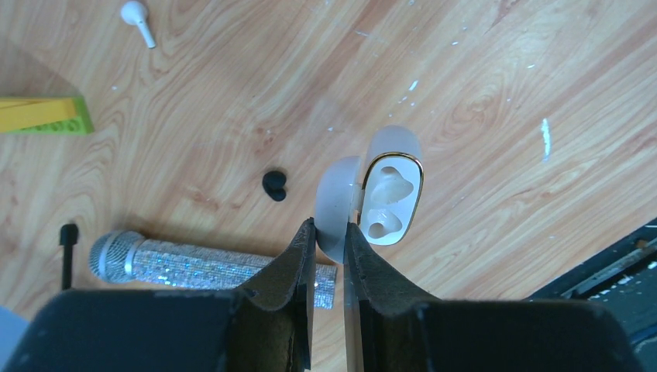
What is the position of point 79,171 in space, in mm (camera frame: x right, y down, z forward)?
(-244, -17, 316)

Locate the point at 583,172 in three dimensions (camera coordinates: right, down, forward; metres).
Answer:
(0.189, -0.013, 0.252)

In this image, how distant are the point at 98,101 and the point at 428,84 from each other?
0.895ft

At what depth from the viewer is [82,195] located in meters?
0.328

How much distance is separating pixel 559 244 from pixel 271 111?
0.263m

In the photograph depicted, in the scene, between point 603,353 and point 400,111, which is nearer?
point 603,353

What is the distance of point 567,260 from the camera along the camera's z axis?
0.285 meters

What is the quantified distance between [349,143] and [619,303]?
0.280 meters

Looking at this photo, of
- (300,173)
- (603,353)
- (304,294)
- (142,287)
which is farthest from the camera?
(142,287)

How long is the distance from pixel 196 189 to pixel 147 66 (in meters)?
0.109

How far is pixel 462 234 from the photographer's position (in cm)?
28.8

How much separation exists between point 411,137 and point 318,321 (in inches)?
10.98

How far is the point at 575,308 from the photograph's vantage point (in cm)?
3.4

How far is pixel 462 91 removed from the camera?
24.0 centimetres

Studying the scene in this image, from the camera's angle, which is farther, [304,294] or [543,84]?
[543,84]

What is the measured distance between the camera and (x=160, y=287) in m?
0.359

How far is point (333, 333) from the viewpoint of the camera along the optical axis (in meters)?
0.360

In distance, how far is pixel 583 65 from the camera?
0.223 m

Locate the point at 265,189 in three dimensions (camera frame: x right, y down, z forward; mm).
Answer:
(-60, 0, 290)

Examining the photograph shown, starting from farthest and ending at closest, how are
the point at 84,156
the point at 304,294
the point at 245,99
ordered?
the point at 84,156
the point at 245,99
the point at 304,294

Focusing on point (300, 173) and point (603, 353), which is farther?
point (300, 173)

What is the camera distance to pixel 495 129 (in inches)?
9.77

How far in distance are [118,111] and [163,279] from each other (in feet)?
0.502
